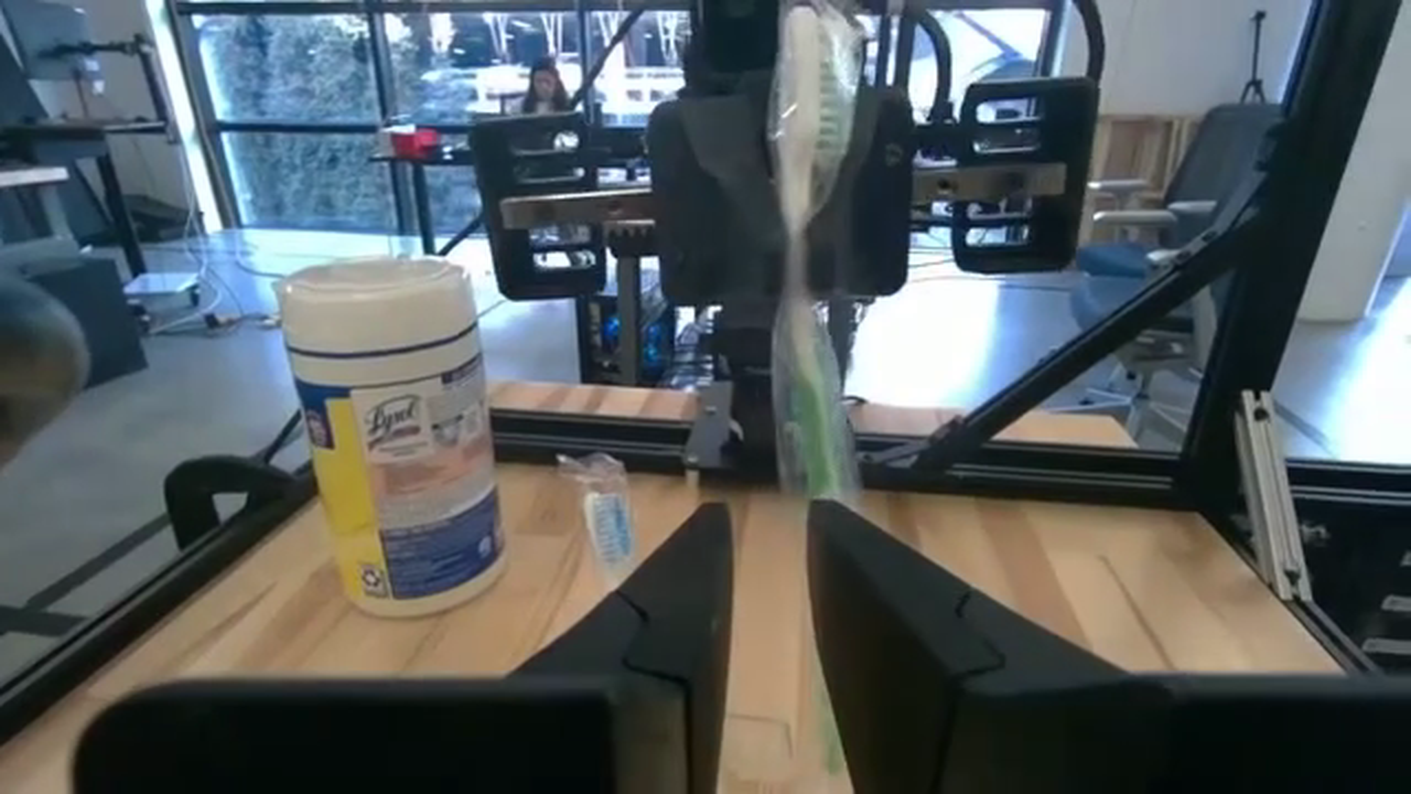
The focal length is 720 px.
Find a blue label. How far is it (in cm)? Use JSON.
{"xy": [444, 552], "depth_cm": 45.0}
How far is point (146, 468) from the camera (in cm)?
233.8
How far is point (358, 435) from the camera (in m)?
0.405
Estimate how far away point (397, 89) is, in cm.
453.5
